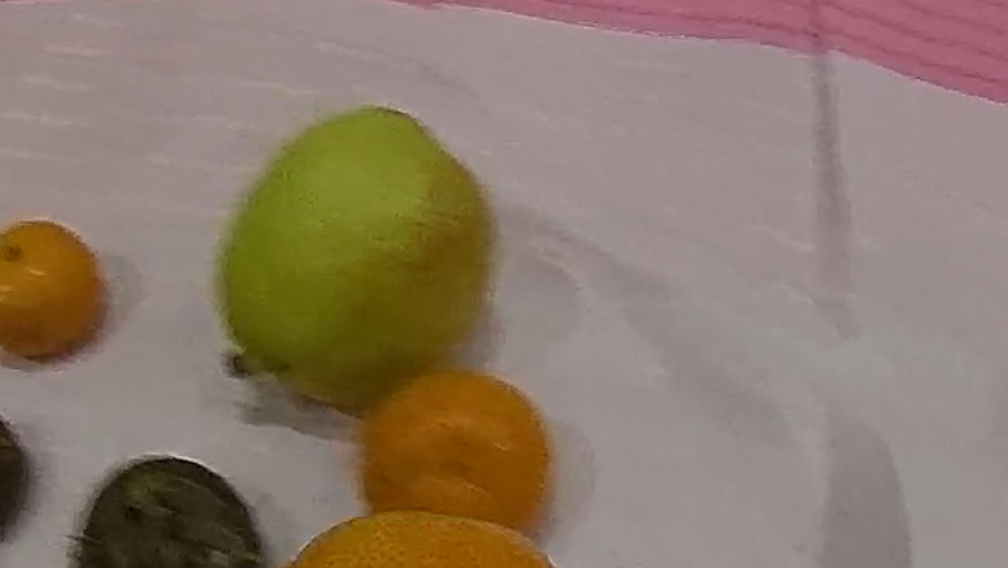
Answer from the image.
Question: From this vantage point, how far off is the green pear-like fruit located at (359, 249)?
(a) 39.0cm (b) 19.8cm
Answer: b

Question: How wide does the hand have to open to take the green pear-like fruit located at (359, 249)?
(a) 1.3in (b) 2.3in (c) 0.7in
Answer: b

